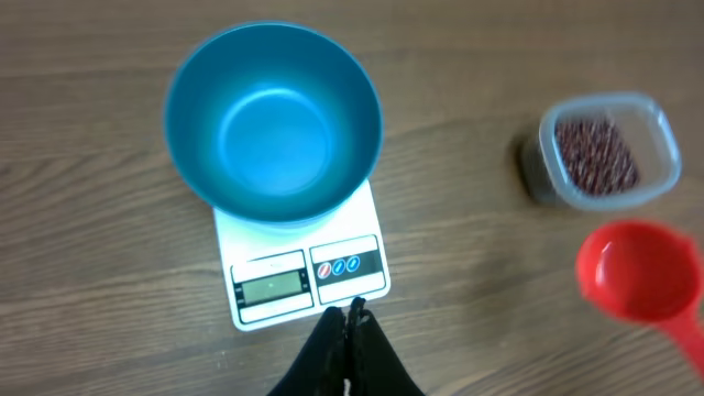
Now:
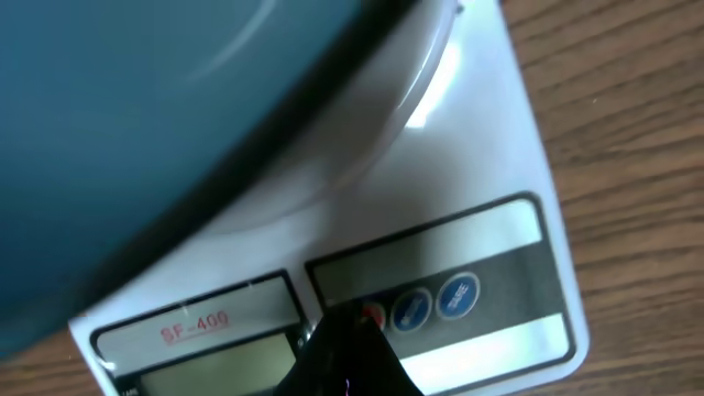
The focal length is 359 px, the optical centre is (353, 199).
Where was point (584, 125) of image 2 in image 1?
[393, 221]
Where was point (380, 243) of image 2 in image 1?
[332, 244]
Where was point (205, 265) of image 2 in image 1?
[277, 245]
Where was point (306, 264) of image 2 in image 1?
[309, 248]
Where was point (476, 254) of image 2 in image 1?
[358, 251]
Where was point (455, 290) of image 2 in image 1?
[352, 261]
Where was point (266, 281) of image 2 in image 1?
[296, 252]
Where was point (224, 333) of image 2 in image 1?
[278, 269]
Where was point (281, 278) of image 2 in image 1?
[301, 251]
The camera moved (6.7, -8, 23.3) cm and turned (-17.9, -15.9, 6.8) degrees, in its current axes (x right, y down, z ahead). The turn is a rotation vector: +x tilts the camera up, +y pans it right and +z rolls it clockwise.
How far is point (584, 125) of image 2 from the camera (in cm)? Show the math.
Same point in image 1: (393, 221)
Lens distortion: small
Corrected for the turn = (393, 221) rotated by (17.9, 15.9, -6.8) degrees = (499, 92)
Parallax in x = 499 - 584 = -85 px
Pixels from centre = 499 - 353 = 146 px
Depth = (focal length * move right - pixels from centre * move ahead) / parallax = (359 * 6.7 - 146 * 23.3) / (-85) = (2405.3 - 3401.8) / (-85) = -996.5 / (-85) = 11.7 cm
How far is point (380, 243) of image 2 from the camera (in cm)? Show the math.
Same point in image 1: (332, 244)
Lens distortion: small
Corrected for the turn = (332, 244) rotated by (17.9, 15.9, -6.8) degrees = (433, 126)
Parallax in y = 126 - 243 = -117 px
Pixels from centre = 126 - 199 = -73 px
Depth = (focal length * move down - pixels from centre * move ahead) / parallax = (359 * (-8) - (-73) * 23.3) / (-117) = (-2872 - (-1700.9)) / (-117) = -1171.1 / (-117) = 10.0 cm
